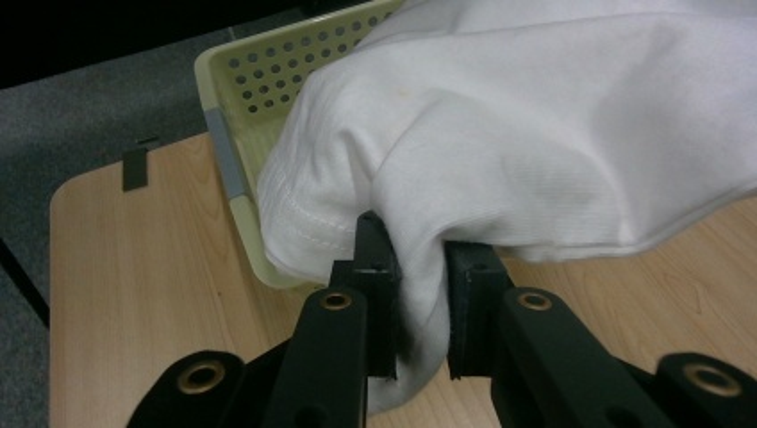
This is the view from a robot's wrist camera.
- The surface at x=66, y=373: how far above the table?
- 0.0 inches
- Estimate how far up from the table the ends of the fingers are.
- 6.5 inches
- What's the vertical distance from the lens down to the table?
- 10.5 inches
